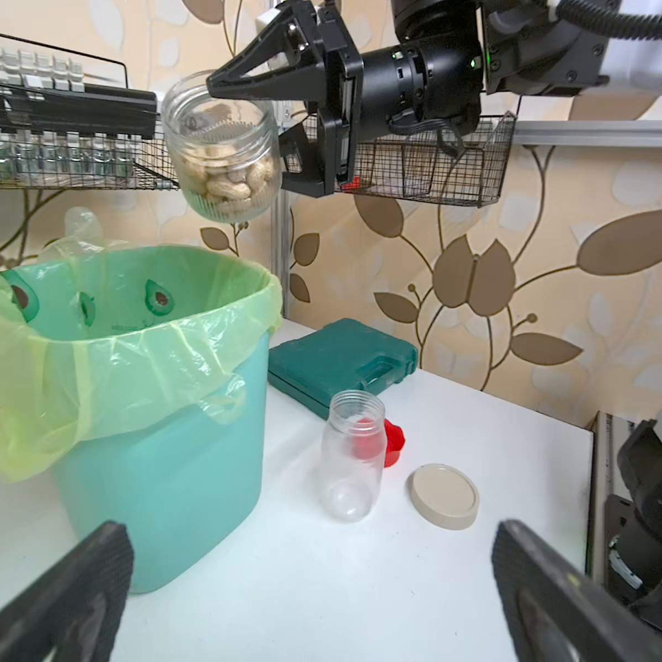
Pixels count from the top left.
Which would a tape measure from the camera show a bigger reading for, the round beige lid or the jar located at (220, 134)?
the round beige lid
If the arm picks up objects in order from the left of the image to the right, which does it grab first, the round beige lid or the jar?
the jar
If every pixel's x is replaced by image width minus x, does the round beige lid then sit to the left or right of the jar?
left
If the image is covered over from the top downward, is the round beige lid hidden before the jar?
no
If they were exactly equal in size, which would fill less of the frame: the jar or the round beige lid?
the round beige lid
